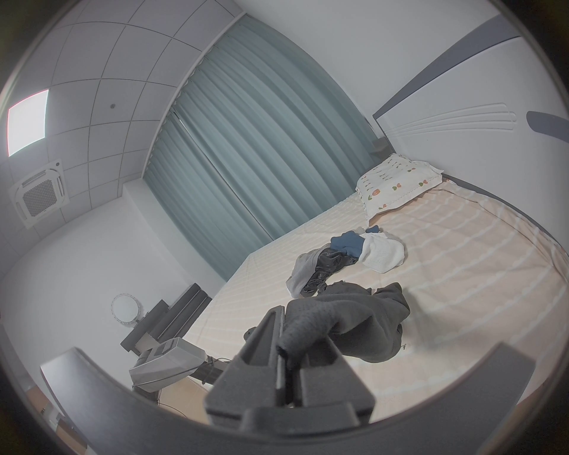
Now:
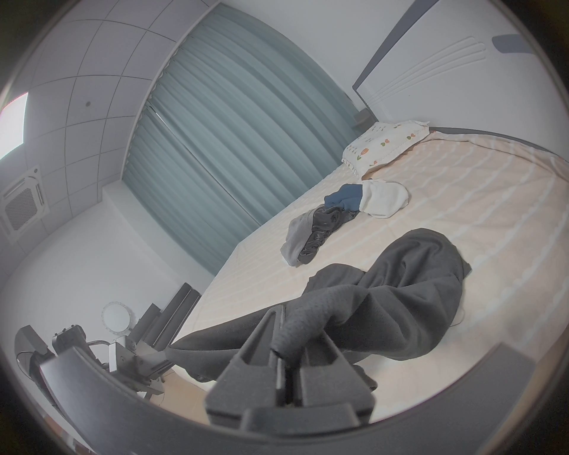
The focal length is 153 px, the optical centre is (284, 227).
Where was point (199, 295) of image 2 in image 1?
[207, 297]
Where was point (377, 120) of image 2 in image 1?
[394, 151]
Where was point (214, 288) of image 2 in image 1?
[223, 297]
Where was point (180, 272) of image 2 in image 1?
[191, 272]
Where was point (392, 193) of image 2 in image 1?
[390, 252]
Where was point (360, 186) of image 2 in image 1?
[362, 240]
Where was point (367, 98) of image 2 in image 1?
[386, 129]
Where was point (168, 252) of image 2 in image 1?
[181, 252]
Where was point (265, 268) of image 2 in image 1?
[272, 292]
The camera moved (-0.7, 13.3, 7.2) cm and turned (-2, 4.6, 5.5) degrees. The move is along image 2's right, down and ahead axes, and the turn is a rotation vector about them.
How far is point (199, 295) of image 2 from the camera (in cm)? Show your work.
Match in image 1: (207, 297)
Lens distortion: too large to triangulate
Depth ≈ 238.5 cm
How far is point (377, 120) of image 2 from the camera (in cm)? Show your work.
Match in image 1: (394, 151)
Lens distortion: too large to triangulate
Depth ≈ 93.8 cm
